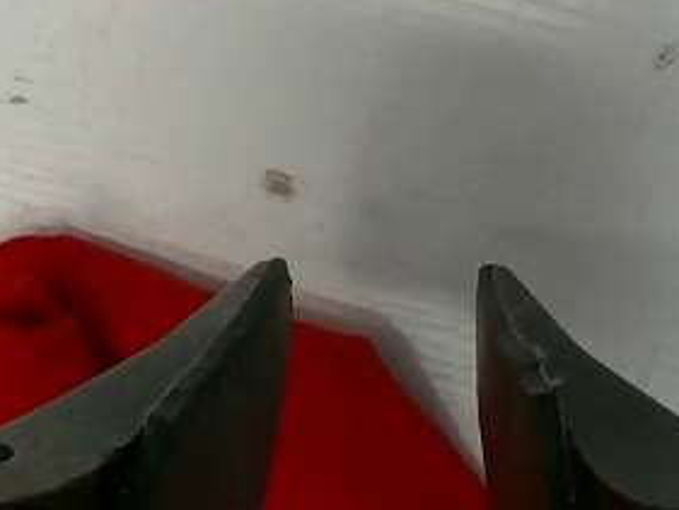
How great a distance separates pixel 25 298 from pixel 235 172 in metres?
0.044

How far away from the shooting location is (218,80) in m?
0.177

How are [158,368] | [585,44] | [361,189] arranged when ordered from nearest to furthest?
[158,368] → [585,44] → [361,189]

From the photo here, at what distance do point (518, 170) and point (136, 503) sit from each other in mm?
107

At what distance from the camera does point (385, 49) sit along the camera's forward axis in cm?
16.5

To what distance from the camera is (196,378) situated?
0.100 meters

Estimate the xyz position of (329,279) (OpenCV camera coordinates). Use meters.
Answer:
(-0.002, 0.004, 0.183)

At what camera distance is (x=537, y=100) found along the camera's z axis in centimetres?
16.0

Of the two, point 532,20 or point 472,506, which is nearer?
point 532,20

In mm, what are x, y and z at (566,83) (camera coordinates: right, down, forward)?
(39, -29, 158)

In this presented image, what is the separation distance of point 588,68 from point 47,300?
0.108m

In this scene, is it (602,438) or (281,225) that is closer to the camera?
(602,438)

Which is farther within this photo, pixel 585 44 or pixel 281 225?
pixel 281 225

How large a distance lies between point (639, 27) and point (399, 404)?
8.3 centimetres

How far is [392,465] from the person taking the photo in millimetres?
189

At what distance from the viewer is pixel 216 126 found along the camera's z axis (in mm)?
180

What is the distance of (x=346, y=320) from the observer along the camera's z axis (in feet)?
0.606

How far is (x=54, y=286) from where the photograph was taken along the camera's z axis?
7.63 inches

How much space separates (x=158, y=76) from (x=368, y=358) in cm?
6.7

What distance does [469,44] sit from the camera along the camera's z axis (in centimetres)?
16.0

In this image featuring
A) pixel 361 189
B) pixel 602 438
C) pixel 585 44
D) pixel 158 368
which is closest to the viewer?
pixel 602 438

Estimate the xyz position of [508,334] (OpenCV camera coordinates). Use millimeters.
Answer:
(20, 10, 114)

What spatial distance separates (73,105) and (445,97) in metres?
0.074
